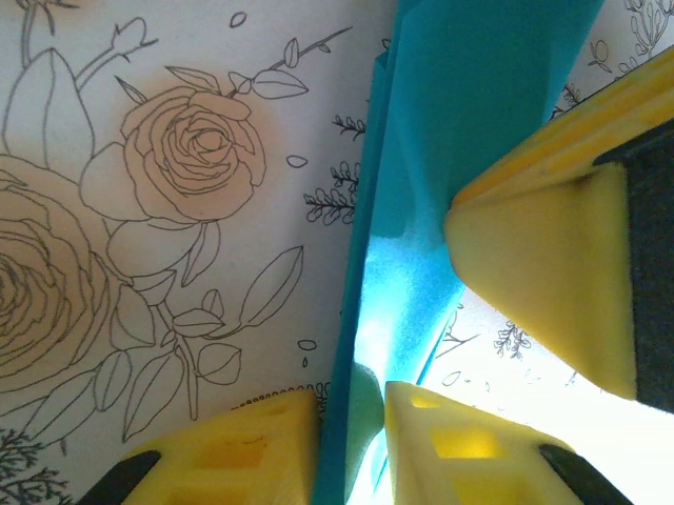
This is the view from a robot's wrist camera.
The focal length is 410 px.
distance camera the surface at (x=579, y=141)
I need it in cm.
It's roughly 6.4 cm from the lens.
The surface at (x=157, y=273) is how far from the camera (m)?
I'd estimate 0.078 m.
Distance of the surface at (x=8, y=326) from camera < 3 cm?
No
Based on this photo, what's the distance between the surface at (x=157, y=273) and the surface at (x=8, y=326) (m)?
Best guess: 0.024 m.
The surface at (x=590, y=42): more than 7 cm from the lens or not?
Yes
